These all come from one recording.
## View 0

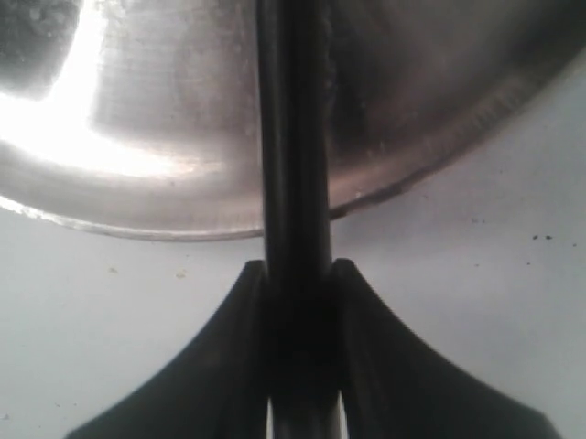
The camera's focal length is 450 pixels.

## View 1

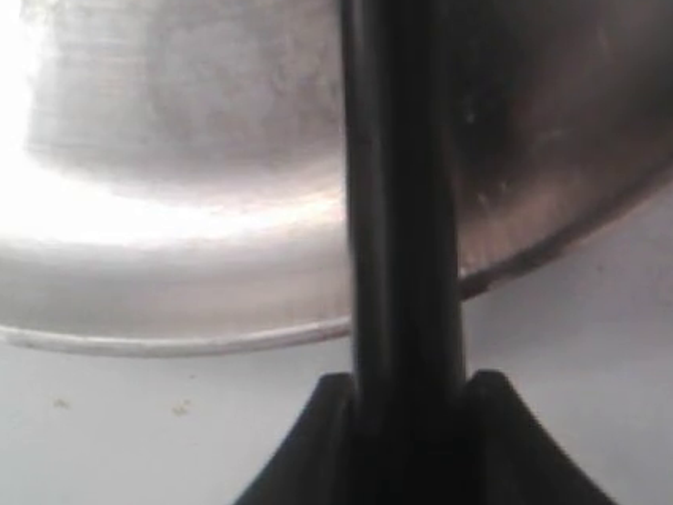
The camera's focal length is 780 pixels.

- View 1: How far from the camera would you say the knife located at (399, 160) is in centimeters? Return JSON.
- {"estimate_cm": 9.6}
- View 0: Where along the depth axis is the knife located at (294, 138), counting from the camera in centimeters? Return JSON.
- {"estimate_cm": 9.5}
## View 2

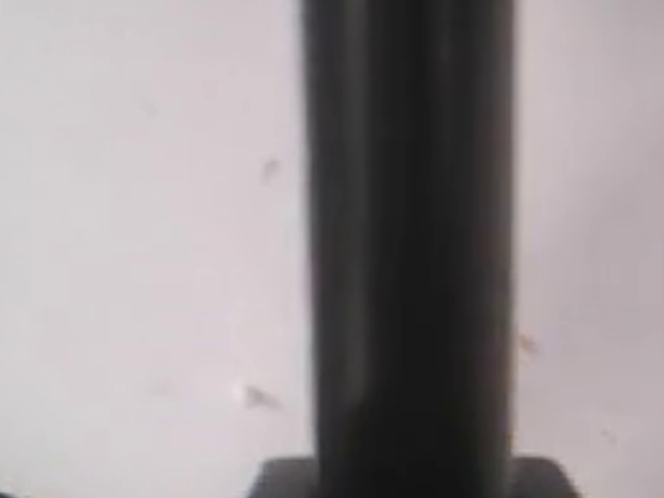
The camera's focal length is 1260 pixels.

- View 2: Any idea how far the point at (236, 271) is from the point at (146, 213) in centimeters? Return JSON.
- {"estimate_cm": 1.2}
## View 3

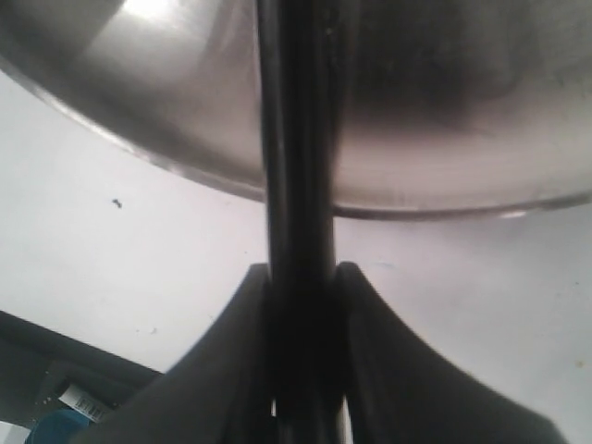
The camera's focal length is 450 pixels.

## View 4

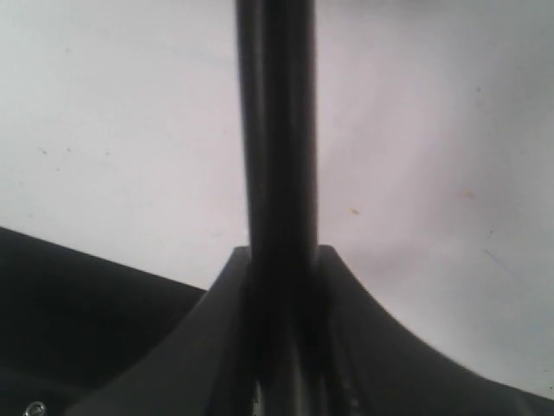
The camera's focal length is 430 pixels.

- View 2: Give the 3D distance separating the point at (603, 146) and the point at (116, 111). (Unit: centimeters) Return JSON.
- {"estimate_cm": 5.3}
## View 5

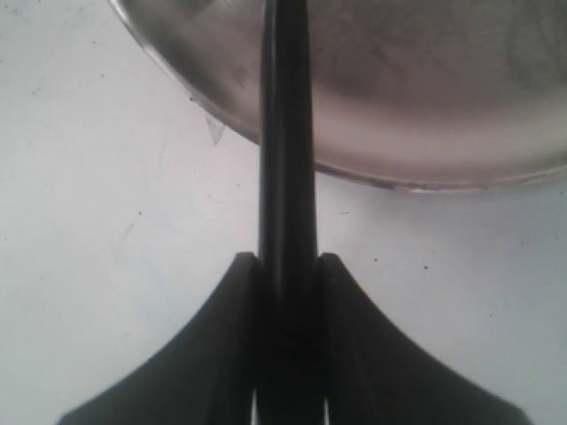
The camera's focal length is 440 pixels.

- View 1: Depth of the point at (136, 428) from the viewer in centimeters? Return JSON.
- {"estimate_cm": 16.5}
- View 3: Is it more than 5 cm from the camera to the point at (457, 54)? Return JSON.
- {"estimate": true}
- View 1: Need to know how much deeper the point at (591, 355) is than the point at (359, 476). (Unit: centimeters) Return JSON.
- {"estimate_cm": 4.6}
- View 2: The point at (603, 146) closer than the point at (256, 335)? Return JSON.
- {"estimate": true}
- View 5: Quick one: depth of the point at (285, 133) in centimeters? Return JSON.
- {"estimate_cm": 11.4}
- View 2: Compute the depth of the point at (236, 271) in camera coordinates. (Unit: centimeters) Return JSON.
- {"estimate_cm": 14.9}
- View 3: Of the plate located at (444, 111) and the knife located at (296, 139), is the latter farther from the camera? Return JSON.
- {"estimate": false}
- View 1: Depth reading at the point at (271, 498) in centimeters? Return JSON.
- {"estimate_cm": 8.3}
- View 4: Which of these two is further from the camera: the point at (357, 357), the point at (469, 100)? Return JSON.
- {"estimate": "point at (469, 100)"}
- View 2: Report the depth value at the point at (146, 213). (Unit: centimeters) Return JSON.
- {"estimate_cm": 14.7}
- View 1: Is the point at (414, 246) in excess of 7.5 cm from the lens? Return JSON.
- {"estimate": true}
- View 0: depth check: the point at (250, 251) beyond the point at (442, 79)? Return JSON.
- {"estimate": true}
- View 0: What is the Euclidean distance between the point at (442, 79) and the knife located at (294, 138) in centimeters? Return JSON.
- {"estimate_cm": 5.9}
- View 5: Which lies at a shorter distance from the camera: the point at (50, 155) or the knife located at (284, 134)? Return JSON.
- {"estimate": "knife located at (284, 134)"}
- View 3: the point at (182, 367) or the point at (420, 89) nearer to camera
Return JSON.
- {"estimate": "point at (182, 367)"}
